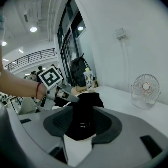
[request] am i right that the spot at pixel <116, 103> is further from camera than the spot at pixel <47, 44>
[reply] No.
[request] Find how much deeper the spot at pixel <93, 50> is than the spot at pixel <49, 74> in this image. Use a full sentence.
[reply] Compared with the spot at pixel <49, 74>, the spot at pixel <93, 50> is farther from the lens by 38.4 cm.
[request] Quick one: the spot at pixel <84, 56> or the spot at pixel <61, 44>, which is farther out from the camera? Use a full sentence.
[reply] Of the spot at pixel <61, 44> and the spot at pixel <84, 56>, the more remote from the camera is the spot at pixel <61, 44>.
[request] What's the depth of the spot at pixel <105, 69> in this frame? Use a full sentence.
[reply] The camera is separated from the spot at pixel <105, 69> by 52.8 cm.
